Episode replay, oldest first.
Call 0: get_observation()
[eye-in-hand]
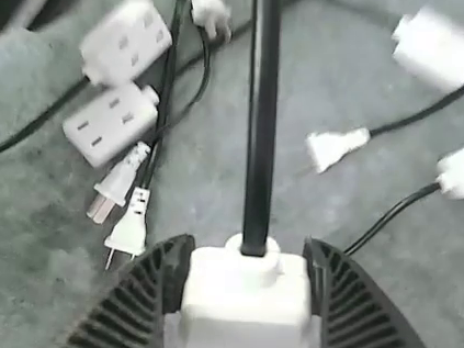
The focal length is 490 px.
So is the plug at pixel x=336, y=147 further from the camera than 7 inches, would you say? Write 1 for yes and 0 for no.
1
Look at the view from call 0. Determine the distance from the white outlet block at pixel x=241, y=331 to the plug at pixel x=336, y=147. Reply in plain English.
Straight-line distance, the white outlet block at pixel x=241, y=331 to the plug at pixel x=336, y=147: 8.9 inches.
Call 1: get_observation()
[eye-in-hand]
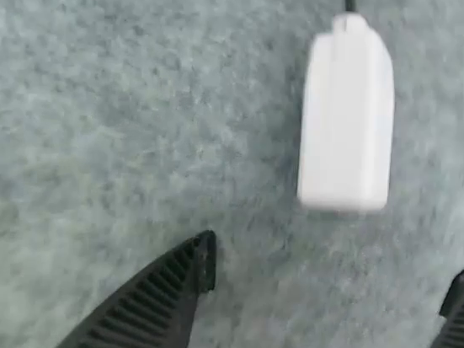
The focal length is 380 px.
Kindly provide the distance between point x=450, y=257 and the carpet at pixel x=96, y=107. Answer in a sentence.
The distance of point x=450, y=257 from the carpet at pixel x=96, y=107 is about 5.9 inches.
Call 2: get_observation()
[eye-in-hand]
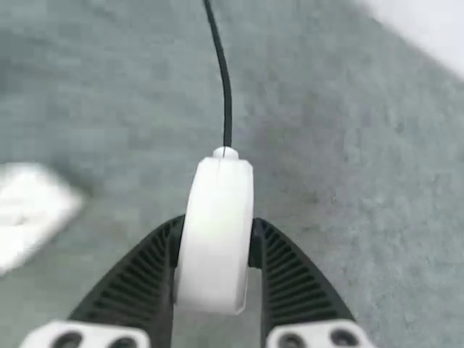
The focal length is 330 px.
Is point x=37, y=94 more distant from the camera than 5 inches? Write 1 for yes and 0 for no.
1
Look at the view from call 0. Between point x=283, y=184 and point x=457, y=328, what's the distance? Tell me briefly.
Going straight from point x=283, y=184 to point x=457, y=328 covers 5.8 inches.
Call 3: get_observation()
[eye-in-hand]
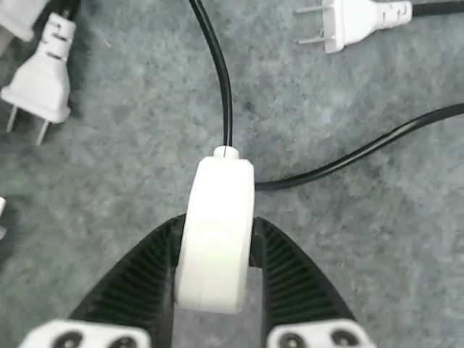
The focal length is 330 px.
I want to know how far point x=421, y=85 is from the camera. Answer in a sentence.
From where the picture was taken, point x=421, y=85 is about 6.5 inches away.
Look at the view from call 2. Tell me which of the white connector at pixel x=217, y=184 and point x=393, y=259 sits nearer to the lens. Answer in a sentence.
In the depth comparison of the white connector at pixel x=217, y=184 and point x=393, y=259, the closer one is the white connector at pixel x=217, y=184.
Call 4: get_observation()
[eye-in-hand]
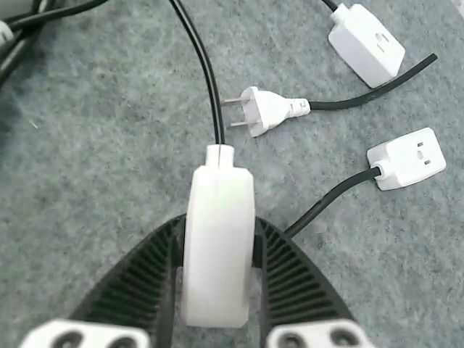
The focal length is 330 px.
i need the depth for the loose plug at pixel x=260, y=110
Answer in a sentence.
Seen from the camera, the loose plug at pixel x=260, y=110 lies at a depth of 6.4 inches.
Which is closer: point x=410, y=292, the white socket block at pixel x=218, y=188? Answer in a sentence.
Point x=410, y=292 and the white socket block at pixel x=218, y=188 differ in depth, and the closer of them is the white socket block at pixel x=218, y=188.
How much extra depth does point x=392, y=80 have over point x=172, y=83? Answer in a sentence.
The depth gap between point x=172, y=83 and the farther point x=392, y=80 is 3.2 inches.
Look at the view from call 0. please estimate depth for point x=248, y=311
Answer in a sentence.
Relative to the camera, point x=248, y=311 sits at a depth of 4.4 inches.
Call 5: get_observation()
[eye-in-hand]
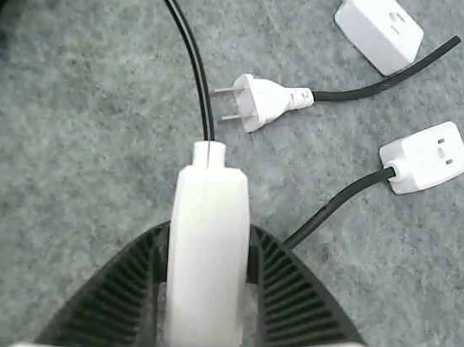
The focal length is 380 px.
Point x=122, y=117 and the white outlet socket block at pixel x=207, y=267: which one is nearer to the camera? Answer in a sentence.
Of point x=122, y=117 and the white outlet socket block at pixel x=207, y=267, the one in front from the camera's view is the white outlet socket block at pixel x=207, y=267.
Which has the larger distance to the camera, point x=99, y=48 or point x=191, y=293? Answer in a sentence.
Of point x=99, y=48 and point x=191, y=293, the one sitting further away is point x=99, y=48.
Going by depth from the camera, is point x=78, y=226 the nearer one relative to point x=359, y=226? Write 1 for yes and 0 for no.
1
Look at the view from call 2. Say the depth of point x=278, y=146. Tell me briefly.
The distance between the lens and point x=278, y=146 is 8.8 inches.
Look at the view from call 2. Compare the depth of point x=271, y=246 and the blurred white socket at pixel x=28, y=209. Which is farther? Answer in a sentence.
Given point x=271, y=246 and the blurred white socket at pixel x=28, y=209, the farther one from the lens is the blurred white socket at pixel x=28, y=209.
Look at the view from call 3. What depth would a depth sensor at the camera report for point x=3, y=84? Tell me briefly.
The scene depth at point x=3, y=84 is 5.4 inches.
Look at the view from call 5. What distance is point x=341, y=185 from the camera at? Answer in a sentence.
Relative to the camera, point x=341, y=185 sits at a depth of 7.6 inches.
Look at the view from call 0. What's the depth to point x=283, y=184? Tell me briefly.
Along the camera's viewing axis, point x=283, y=184 is 12.5 inches out.
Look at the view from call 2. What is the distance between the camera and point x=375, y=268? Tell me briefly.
The distance from the camera to point x=375, y=268 is 9.9 inches.
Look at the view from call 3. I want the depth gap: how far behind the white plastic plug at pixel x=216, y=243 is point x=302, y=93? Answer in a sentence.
From the viewpoint, point x=302, y=93 is farther than the white plastic plug at pixel x=216, y=243 by approximately 1.7 inches.
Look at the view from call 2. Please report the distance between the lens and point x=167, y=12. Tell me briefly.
Point x=167, y=12 lies at roughly 7.8 inches from the camera.
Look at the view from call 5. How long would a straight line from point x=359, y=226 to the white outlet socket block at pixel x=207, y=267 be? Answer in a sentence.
The actual distance between point x=359, y=226 and the white outlet socket block at pixel x=207, y=267 is close to 4.2 inches.
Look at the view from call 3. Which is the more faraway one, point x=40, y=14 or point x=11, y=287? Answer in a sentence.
Between point x=40, y=14 and point x=11, y=287, the greater distance from the camera belongs to point x=11, y=287.
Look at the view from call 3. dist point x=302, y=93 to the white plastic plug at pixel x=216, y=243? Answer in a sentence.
Between point x=302, y=93 and the white plastic plug at pixel x=216, y=243, the distance is 3.4 inches.
